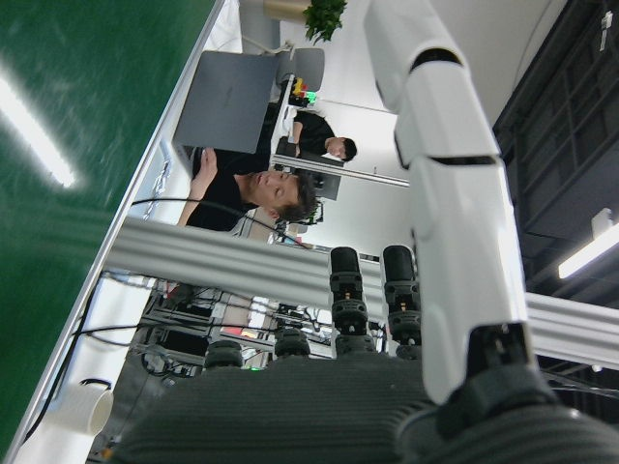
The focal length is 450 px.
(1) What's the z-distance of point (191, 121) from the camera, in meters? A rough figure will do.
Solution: 1.19
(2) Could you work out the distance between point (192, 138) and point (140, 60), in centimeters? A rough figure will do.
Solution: 84
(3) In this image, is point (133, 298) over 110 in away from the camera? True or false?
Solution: false
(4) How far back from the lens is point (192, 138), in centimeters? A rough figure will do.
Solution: 117
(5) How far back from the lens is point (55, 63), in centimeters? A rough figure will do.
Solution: 26
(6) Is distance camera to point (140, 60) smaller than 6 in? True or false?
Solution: false
